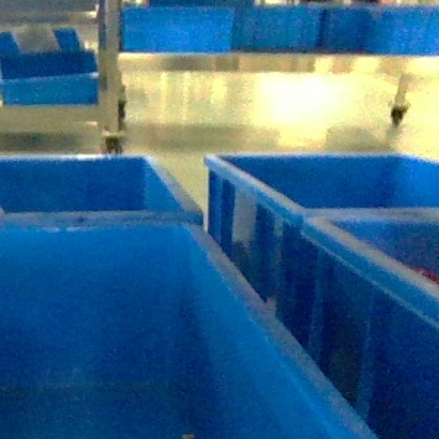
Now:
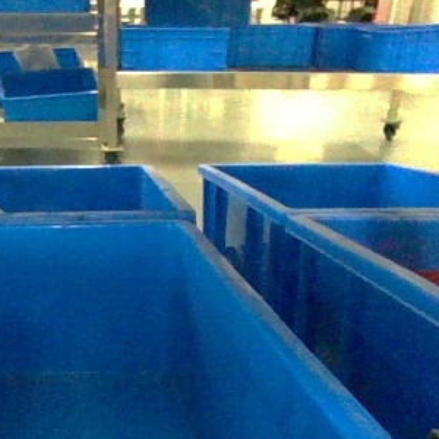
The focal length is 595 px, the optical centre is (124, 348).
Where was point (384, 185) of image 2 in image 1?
[399, 179]
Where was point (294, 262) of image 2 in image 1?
[310, 268]
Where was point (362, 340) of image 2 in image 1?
[387, 360]
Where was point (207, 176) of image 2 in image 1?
[213, 168]
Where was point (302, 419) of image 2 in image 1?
out of view
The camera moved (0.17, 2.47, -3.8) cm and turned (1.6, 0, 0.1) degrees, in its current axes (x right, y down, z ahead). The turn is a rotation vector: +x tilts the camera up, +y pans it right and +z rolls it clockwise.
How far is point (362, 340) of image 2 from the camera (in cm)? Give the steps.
Match in image 1: (387, 360)
Lens distortion: small
Corrected for the turn = (387, 360) rotated by (-1.6, 0, -0.1) degrees = (387, 376)
Shift in y = 376 - 340 = 36 px
Pixels from centre = 376 - 348 = 28 px
Depth = (focal length * move down - pixels from centre * move ahead) / shift = (595 * 2.47 - 28 * (-3.8)) / 36 = (1469.65 - (-106.4)) / 36 = 1576.05 / 36 = 43.8 cm
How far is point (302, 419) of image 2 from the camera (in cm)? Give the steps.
Match in image 1: out of view, so can't triangulate
Depth ≈ 24.3 cm
